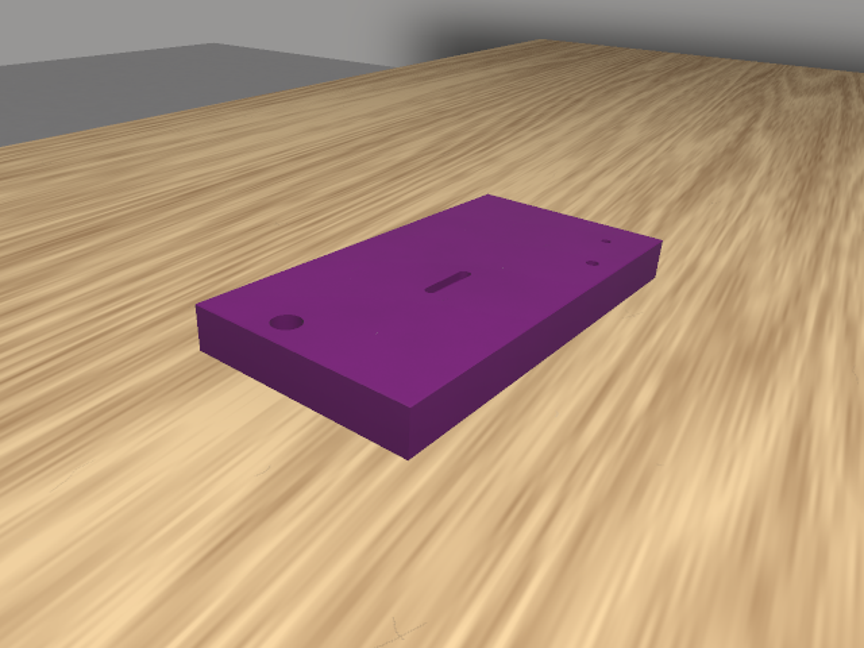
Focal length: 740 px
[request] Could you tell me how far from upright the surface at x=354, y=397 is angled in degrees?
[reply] Approx. 0 deg
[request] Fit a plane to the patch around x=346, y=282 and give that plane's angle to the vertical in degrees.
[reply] Approx. 90 deg
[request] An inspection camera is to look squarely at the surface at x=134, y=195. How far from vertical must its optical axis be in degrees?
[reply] Approx. 0 deg
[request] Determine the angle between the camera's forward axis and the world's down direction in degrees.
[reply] Approx. 63 deg
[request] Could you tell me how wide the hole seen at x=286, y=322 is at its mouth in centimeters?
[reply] Approx. 1.2 centimeters
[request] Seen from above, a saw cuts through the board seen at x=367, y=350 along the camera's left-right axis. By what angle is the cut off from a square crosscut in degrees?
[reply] Approx. 36 deg
